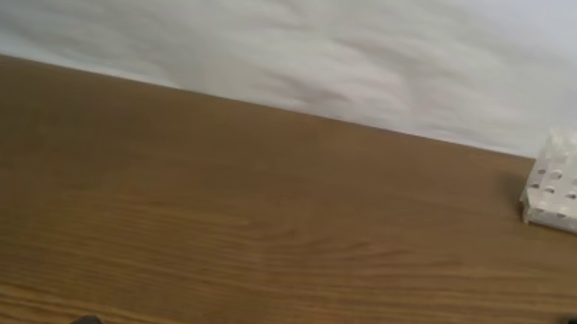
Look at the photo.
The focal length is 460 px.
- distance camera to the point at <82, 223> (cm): 39.5
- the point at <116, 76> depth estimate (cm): 67.3
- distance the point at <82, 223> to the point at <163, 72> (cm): 31.4
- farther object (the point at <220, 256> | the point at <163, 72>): point at <163, 72>
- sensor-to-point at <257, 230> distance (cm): 40.9
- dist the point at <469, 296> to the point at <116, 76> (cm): 54.6
